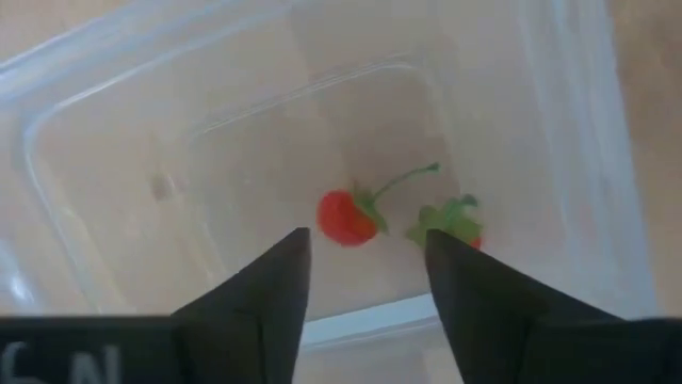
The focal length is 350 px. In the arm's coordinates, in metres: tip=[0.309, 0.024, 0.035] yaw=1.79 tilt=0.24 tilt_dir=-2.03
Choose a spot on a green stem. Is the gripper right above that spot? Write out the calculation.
Green stem: pixel (434, 166)
Spot straight below the gripper: (384, 215)
Error right in the picture ≈ 0.020 m
Error up in the picture ≈ 0.021 m
Picture right, in the arm's axes = (cos(yaw), sin(yaw)) = (cos(1.79), sin(1.79)) = (-0.217, 0.976)
Picture up, in the arm's axes = (-sin(yaw), cos(yaw)) = (-0.976, -0.217)
Move = error right * picture right + error up * picture up = 0.020 * (-0.217, 0.976) + 0.021 * (-0.976, -0.217) = (-0.025, 0.015) m
New position = tip + move = (0.309, 0.024) + (-0.025, 0.015) = (0.284, 0.039) m
Length of the move = sqrt((-0.025)^2 + 0.015^2) = 0.029 m
Lined up (within 0.02 m)? 0.029 >= 0.02, so no
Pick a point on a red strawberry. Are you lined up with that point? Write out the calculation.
Red strawberry: pixel (352, 222)
Spot straight below the gripper: (384, 215)
Error right in the picture ≈ -0.013 m
Error up in the picture ≈ -0.003 m
Picture right, in the arm's axes = (cos(yaw), sin(yaw)) = (cos(1.79), sin(1.79)) = (-0.217, 0.976)
Picture up, in the arm's axes = (-sin(yaw), cos(yaw)) = (-0.976, -0.217)
Move = error right * picture right + error up * picture up = -0.013 * (-0.217, 0.976) + (-0.003) * (-0.976, -0.217) = (0.006, -0.012) m
New position = tip + move = (0.309, 0.024) + (0.006, -0.012) = (0.315, 0.012) m
Length of the move = sqrt(0.006^2 + (-0.012)^2) = 0.013 m
Lined up (within 0.02 m)? 0.013 < 0.02, so yes
